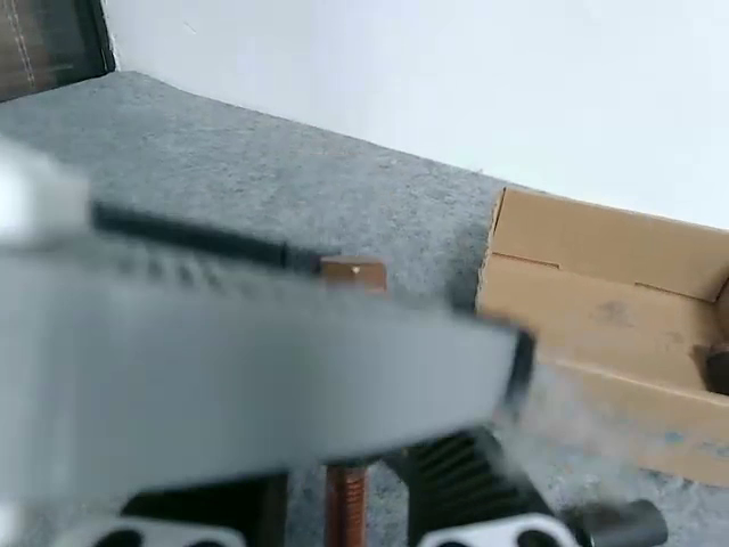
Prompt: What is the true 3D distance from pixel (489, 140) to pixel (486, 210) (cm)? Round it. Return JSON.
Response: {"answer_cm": 7}

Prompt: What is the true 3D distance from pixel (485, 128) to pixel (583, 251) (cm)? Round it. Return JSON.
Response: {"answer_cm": 17}

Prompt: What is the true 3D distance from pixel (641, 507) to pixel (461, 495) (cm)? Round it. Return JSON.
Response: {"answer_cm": 17}

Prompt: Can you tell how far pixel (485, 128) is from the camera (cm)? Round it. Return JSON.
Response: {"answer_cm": 46}

